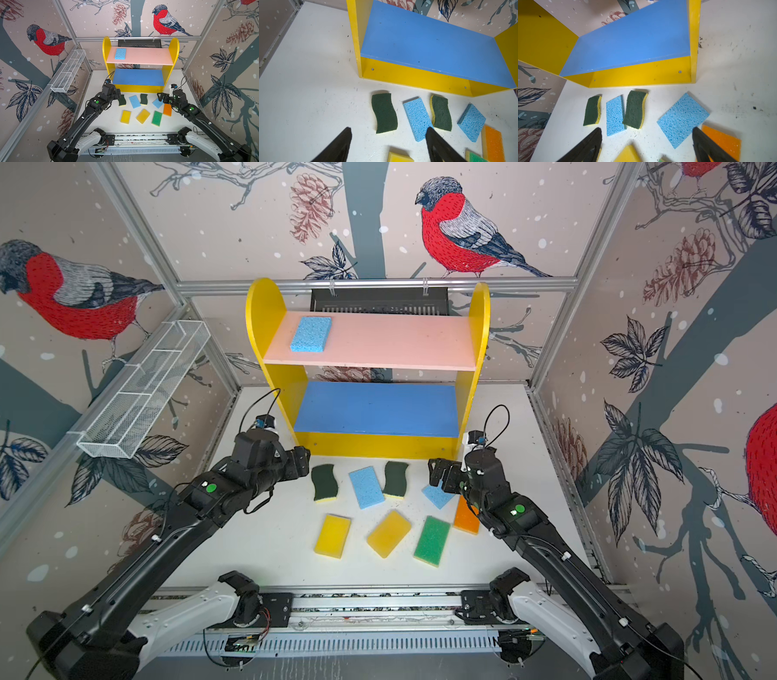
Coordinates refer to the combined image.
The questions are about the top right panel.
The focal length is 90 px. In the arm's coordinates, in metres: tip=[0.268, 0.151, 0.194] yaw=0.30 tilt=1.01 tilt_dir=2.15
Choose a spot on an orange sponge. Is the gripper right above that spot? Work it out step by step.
Orange sponge: pixel (724, 140)
Where the gripper would land: (675, 132)
Offset right in the picture ≈ 0.100 m
Offset up in the picture ≈ -0.013 m
Picture right, in the arm's axes = (cos(yaw), sin(yaw)) = (cos(0.30), sin(0.30)) = (0.955, 0.296)
Picture up, in the arm's axes = (-sin(yaw), cos(yaw)) = (-0.296, 0.955)
Move = offset right × picture right + offset up × picture up = 0.100 × (0.955, 0.296) + (-0.013) × (-0.296, 0.955) = (0.099, 0.017) m
Goal = tip + move = (0.268, 0.151) + (0.099, 0.017) = (0.367, 0.168) m
Length of the move = √(0.099² + 0.017²) = 0.100 m
Lined up (within 0.02 m)? 0.100 ≥ 0.02, so no
